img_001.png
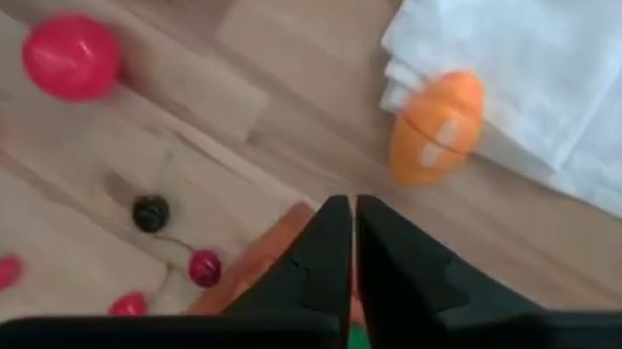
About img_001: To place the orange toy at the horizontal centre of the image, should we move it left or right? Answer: left
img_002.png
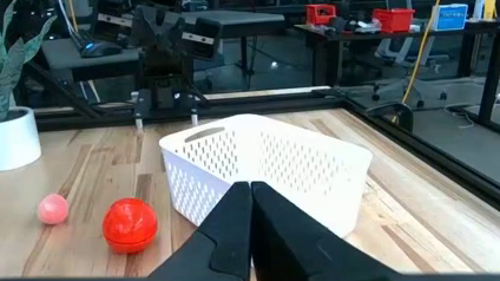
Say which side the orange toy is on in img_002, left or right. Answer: left
